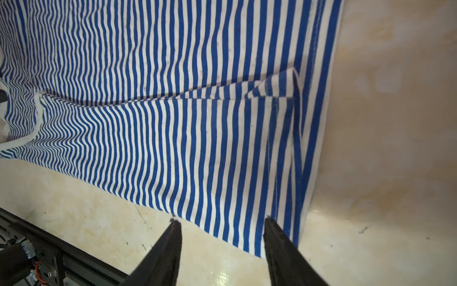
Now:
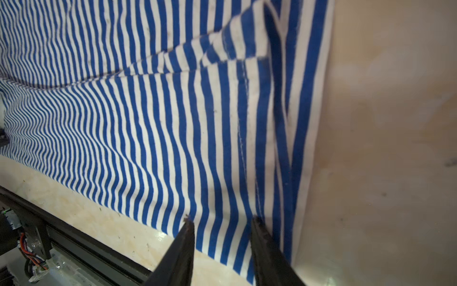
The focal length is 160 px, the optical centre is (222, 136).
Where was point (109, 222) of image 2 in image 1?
[134, 254]
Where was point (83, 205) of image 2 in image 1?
[110, 238]
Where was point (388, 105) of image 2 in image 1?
[328, 197]
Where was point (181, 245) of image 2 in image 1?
on the gripper
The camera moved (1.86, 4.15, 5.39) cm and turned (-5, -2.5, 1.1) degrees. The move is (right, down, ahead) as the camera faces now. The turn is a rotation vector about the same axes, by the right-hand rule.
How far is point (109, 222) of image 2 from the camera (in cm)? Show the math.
In image 1: (134, 254)
Lens distortion: small, but non-square pixels can throw off triangulation
Depth ≈ 17.4 cm
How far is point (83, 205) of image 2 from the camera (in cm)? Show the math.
In image 1: (110, 238)
Lens distortion: small, but non-square pixels can throw off triangulation
Depth ≈ 19.1 cm
